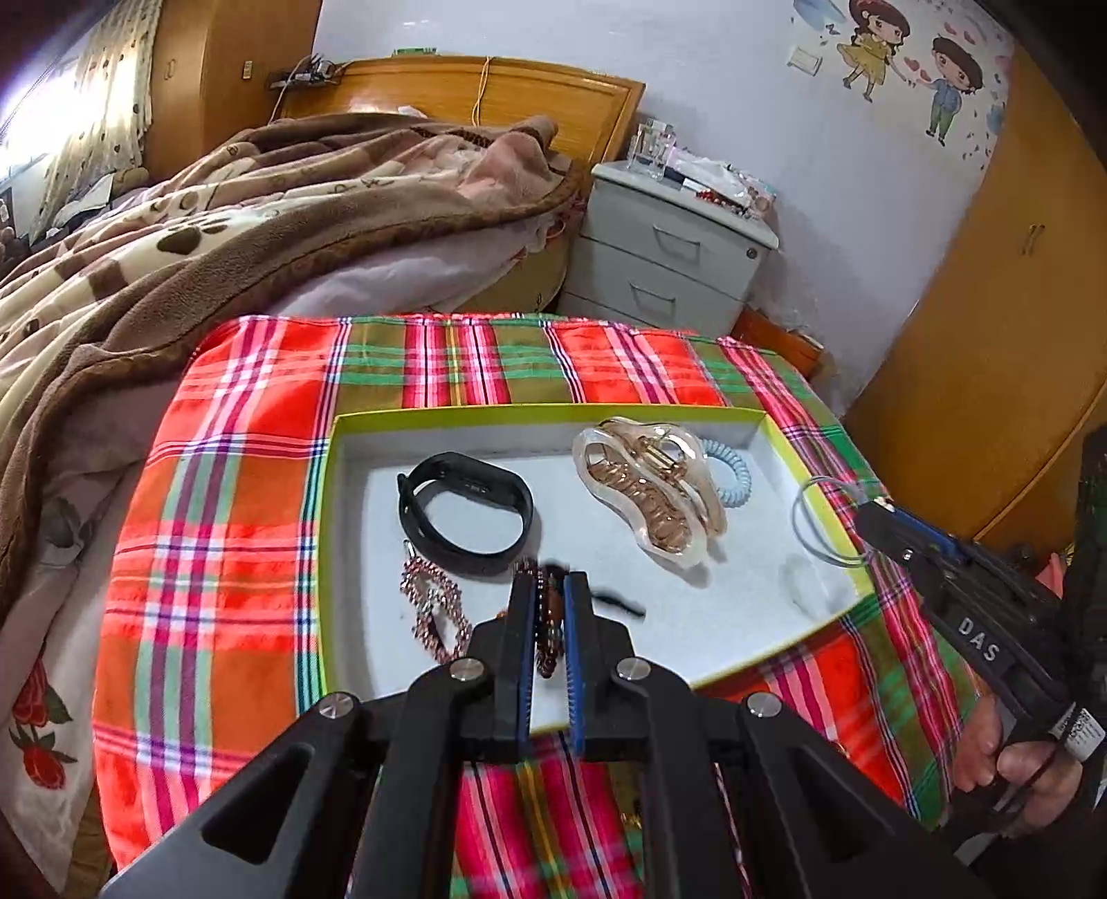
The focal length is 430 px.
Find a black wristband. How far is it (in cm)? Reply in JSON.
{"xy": [467, 476], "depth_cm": 20.1}
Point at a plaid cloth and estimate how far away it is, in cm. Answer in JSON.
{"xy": [209, 651], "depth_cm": 12.7}
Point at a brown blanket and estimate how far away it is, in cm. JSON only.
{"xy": [248, 214], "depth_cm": 47.1}
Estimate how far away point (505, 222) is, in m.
0.539
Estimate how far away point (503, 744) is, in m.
0.061
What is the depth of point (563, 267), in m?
0.850
